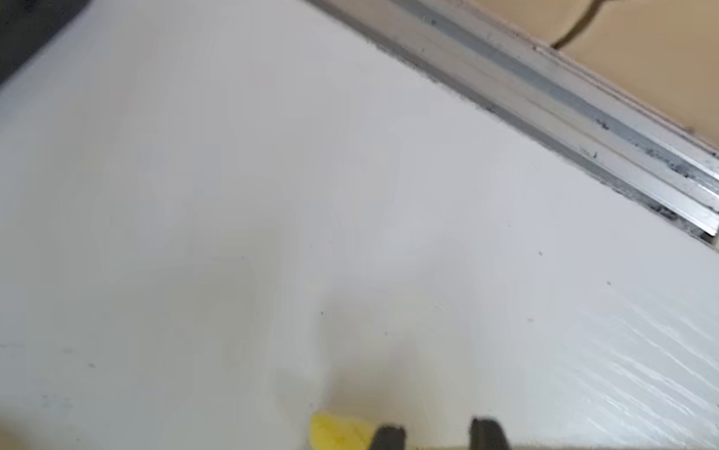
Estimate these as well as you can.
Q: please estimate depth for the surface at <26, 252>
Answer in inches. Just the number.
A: 9.5
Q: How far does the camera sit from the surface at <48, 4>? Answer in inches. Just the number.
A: 9.7
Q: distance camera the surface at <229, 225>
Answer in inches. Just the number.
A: 9.4
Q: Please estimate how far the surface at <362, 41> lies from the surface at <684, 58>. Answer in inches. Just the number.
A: 5.8
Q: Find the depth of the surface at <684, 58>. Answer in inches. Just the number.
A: 9.7
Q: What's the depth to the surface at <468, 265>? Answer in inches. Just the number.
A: 9.1
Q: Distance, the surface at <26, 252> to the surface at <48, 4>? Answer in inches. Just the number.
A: 3.6
